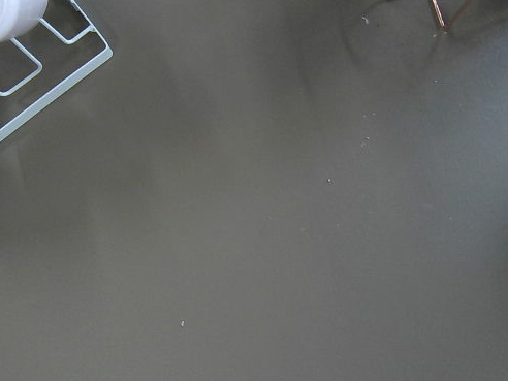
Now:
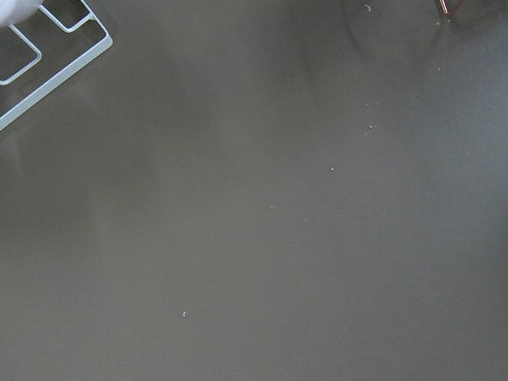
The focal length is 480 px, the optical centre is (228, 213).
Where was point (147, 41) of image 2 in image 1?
[146, 53]
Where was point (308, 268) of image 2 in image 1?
[305, 279]
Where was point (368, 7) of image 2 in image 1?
[365, 19]
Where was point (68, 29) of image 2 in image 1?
[68, 41]
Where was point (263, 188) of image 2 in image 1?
[261, 198]
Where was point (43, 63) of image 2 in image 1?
[44, 74]
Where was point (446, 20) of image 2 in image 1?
[443, 32]
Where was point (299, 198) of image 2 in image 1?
[297, 209]
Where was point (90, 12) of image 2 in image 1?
[90, 24]
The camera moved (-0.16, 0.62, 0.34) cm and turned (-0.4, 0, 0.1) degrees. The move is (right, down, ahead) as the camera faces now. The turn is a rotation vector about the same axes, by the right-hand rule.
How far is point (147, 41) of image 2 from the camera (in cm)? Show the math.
Same point in image 1: (146, 53)
Lens distortion: small
With the camera's turn undone = (146, 53) rotated by (0.4, 0, -0.1) degrees = (146, 49)
Disparity in y = 49 - 41 = 8 px, too small to triangulate
Depth ≈ 42.2 cm
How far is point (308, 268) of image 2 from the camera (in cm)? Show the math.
Same point in image 1: (305, 279)
Lens distortion: small
With the camera's turn undone = (305, 279) rotated by (0.4, 0, -0.1) degrees = (305, 275)
Disparity in y = 275 - 268 = 7 px, too small to triangulate
Depth ≈ 39.5 cm
